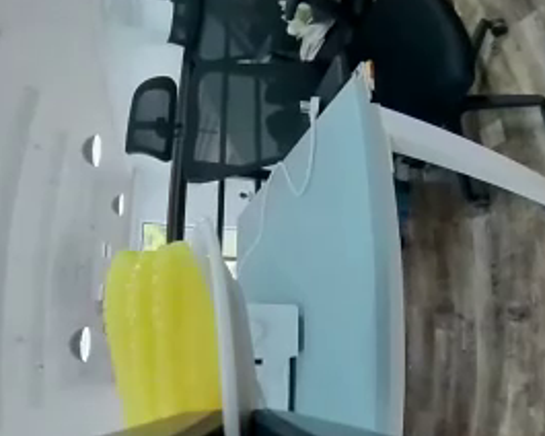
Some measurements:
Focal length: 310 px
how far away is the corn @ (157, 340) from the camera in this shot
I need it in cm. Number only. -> 10.0
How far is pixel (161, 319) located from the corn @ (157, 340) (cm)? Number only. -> 0.8
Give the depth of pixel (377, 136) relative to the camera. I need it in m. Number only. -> 0.477
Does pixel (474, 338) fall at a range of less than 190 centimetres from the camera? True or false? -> True.
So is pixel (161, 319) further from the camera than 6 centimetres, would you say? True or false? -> True.
